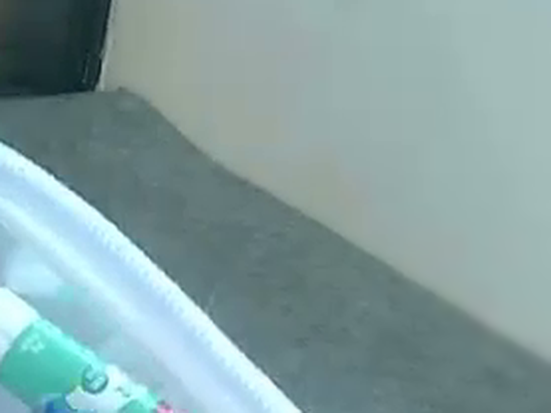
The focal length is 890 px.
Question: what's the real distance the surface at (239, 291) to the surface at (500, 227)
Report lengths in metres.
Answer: 0.149m

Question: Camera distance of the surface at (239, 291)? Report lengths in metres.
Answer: 0.488m

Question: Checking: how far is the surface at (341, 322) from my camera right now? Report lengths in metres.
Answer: 0.481m

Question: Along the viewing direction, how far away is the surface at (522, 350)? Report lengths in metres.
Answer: 0.502m

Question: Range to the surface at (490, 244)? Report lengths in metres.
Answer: 0.515m

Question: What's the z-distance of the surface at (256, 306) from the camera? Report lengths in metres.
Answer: 0.476m

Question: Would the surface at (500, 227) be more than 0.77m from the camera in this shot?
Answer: no

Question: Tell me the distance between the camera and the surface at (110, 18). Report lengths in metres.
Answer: 0.733m

